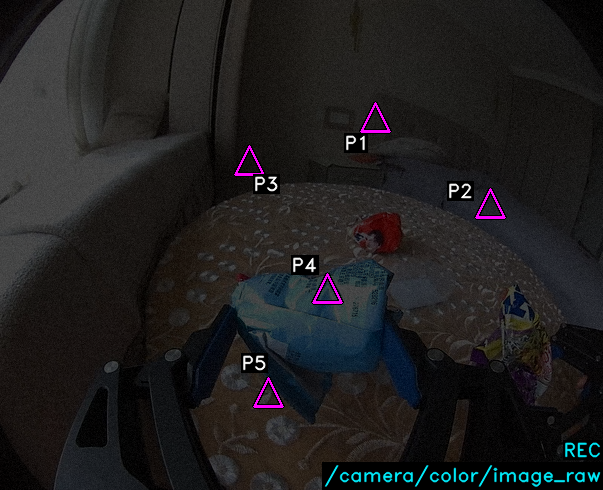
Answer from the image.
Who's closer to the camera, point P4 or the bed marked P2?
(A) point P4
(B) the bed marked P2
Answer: A
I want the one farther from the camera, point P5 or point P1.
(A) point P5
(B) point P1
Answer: B
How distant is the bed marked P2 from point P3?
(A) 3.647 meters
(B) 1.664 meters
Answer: B
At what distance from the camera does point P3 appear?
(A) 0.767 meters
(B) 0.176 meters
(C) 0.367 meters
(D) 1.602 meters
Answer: D
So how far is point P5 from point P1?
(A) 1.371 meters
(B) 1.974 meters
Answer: B
